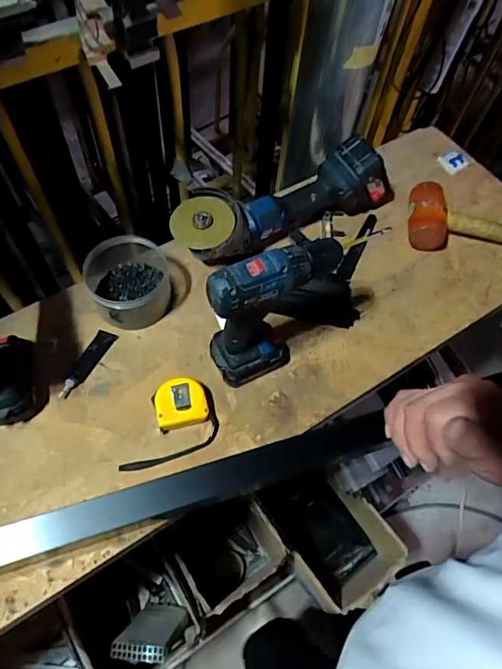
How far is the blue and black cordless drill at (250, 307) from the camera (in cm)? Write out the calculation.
Edges: (337, 241), (228, 384)
Real span ≈ 21.9 cm
Span in pixels = √((337 − 228)² + (384 − 241)²) = 180 px
Focal length ≈ 470 px
Distance from the camera = focal length × real span ÷ span in pixels = 470 × 21.9 ÷ 180 = 57.2 cm
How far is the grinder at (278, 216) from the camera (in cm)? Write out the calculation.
Edges: (175, 239), (385, 167)
Real span ≈ 34.5 cm
Span in pixels = √((385 − 175)² + (239 − 167)²) = 222 px
Distance from the camera = focal length × real span ÷ span in pixels = 470 × 34.5 ÷ 222 = 73.0 cm
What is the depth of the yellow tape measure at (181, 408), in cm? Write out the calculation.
Edges: (154, 411), (207, 397)
Real span ≈ 7.2 cm
Span in pixels = √((207 − 154)² + (411 − 397)²) = 55 px
Distance from the camera = focal length × real span ÷ span in pixels = 470 × 7.2 ÷ 55 = 61.5 cm
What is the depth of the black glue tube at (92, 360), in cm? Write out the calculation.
Edges: (110, 332), (59, 398)
Real span ≈ 11.3 cm
Span in pixels = √((110 − 59)² + (398 − 332)²) = 83 px
Distance from the camera = focal length × real span ÷ span in pixels = 470 × 11.3 ÷ 83 = 64.0 cm
